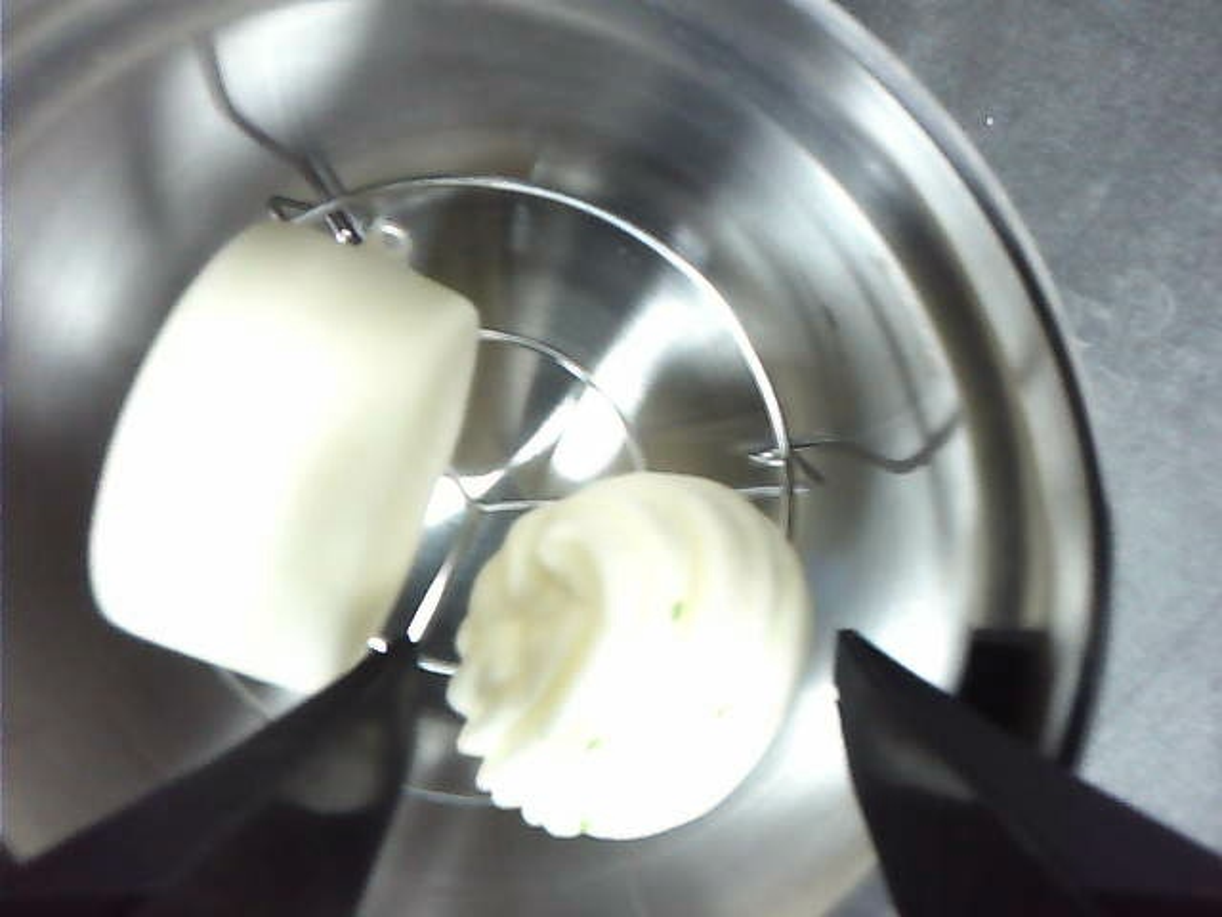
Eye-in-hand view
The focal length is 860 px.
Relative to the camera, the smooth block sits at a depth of 10.2 cm.
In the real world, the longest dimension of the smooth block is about 5.6 cm.
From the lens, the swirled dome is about 11.5 cm away.
